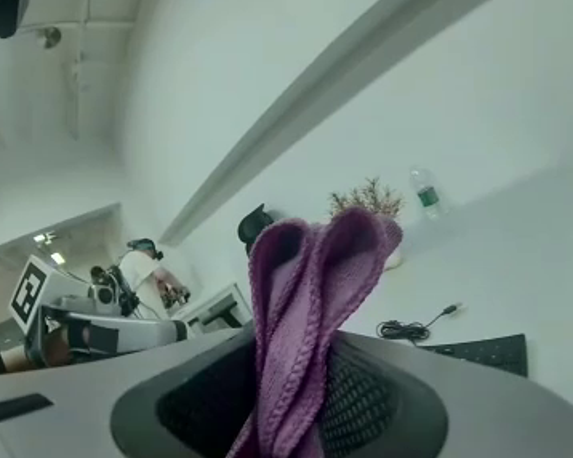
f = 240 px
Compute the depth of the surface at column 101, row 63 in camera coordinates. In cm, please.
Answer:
Approx. 159.2 cm.
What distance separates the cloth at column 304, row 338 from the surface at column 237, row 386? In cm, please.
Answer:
Approx. 3.3 cm.
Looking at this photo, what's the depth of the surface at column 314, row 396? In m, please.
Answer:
Approx. 0.085 m.
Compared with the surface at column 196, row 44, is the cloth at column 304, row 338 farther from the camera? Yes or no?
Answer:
No.
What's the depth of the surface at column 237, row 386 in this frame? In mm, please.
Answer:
Approx. 84 mm.
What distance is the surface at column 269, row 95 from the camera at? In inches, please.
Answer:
Approx. 37.3 in.
